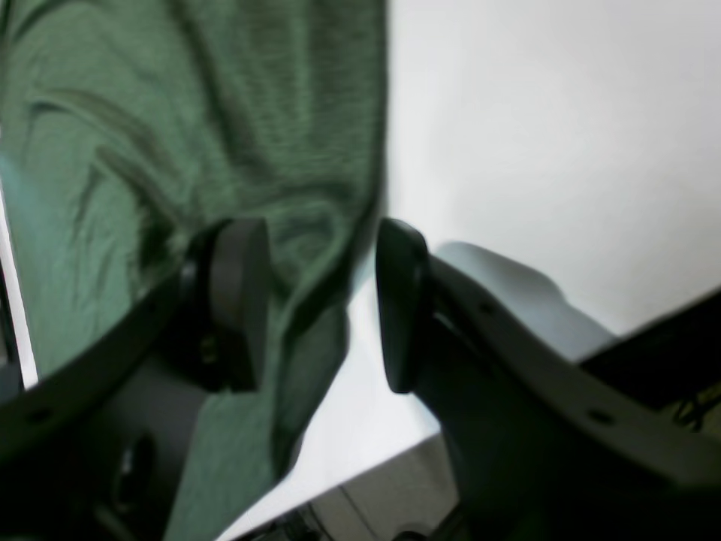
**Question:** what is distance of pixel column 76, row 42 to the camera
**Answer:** roughly 321 millimetres

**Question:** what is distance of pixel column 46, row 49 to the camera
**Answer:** roughly 371 millimetres

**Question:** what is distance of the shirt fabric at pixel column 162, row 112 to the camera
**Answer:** roughly 233 millimetres

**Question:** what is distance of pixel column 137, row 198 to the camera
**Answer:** roughly 254 millimetres

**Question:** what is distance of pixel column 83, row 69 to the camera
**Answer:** roughly 313 millimetres

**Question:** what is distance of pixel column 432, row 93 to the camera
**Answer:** roughly 129 millimetres

